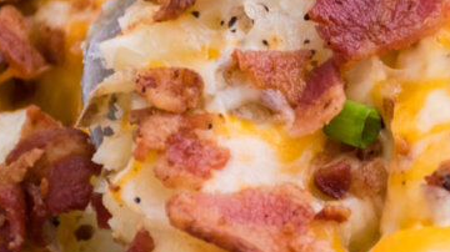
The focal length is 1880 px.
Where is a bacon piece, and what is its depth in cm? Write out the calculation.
Location: (255, 225)
Edge pixels: (166, 205), (329, 243)
Apparent size = √((329 - 166)² + (243 - 205)²) = 167 px
Physical size ≈ 2.6 cm
Depth = focal length × physical size / apparent size = 1880 × 2.6 / 167 = 29.3 cm
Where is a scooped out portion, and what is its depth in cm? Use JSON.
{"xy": [446, 156], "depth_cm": 29.6}
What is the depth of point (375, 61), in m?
0.312
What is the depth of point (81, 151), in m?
0.334
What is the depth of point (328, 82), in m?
0.305
